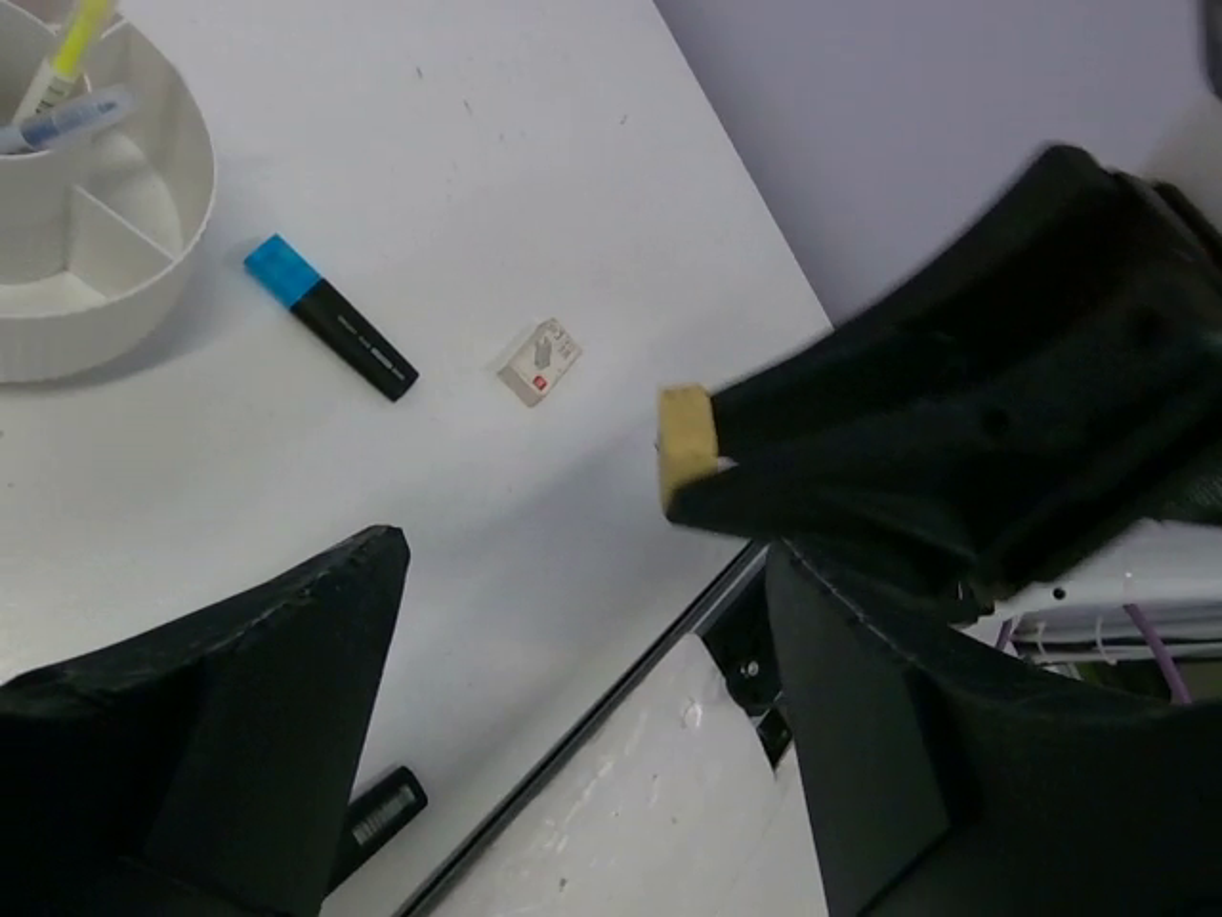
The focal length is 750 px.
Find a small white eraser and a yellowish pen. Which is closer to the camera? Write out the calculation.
Small white eraser: pixel (548, 352), depth ≈ 47.5 cm
Yellowish pen: pixel (58, 75), depth ≈ 25.1 cm
Compare the depths: 25.1 < 47.5
Closer to the camera: yellowish pen
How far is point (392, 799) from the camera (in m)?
0.360
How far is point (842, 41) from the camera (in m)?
0.625
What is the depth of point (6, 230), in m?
0.268
